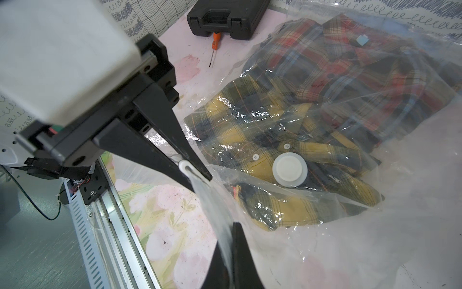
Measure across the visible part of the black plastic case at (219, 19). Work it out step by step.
Actual size ≈ 24.0 cm
Opposite edges: (187, 19), (260, 19)
Size in pixels = 260 − 187 = 73 px
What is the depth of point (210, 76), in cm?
49.9
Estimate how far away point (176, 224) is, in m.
0.35
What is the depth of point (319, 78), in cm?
31.7
